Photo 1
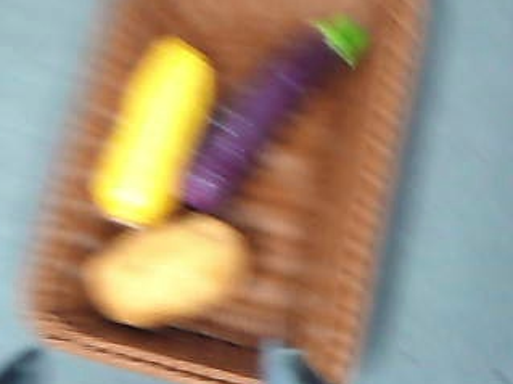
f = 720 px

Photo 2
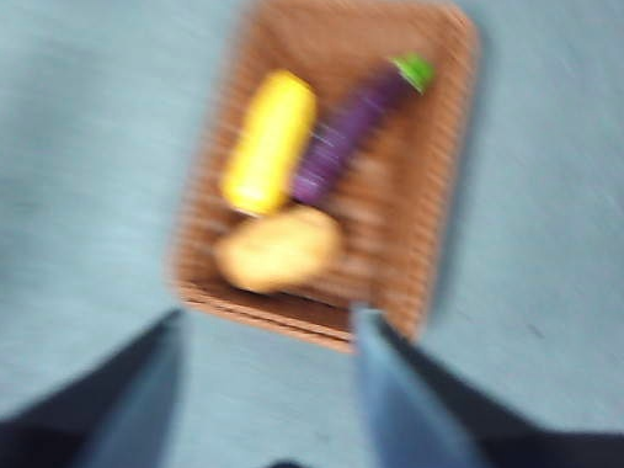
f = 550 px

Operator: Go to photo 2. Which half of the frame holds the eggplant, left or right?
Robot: right
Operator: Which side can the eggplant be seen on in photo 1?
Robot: right
